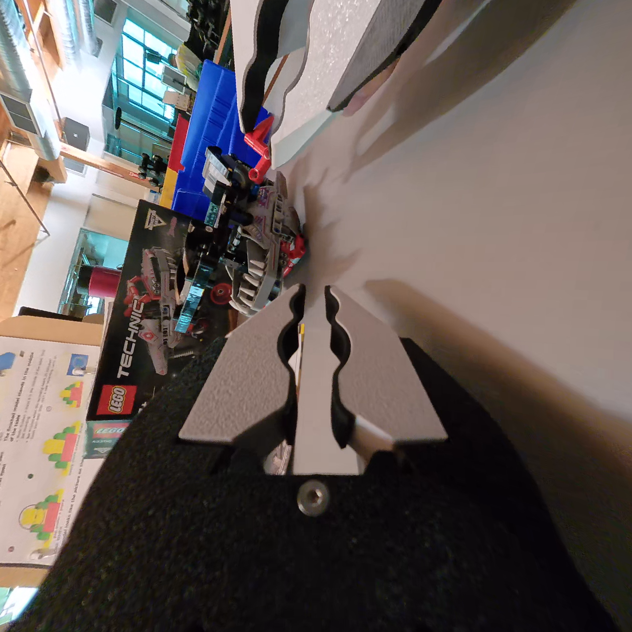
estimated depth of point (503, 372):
3.8 inches.
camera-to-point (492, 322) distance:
4.0 inches.
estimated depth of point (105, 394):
11.0 inches.
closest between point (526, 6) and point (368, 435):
Point (368, 435).
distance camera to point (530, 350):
3.6 inches.
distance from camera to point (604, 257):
3.1 inches.
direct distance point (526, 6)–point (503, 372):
6.1 inches.
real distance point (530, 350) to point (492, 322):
0.6 inches.
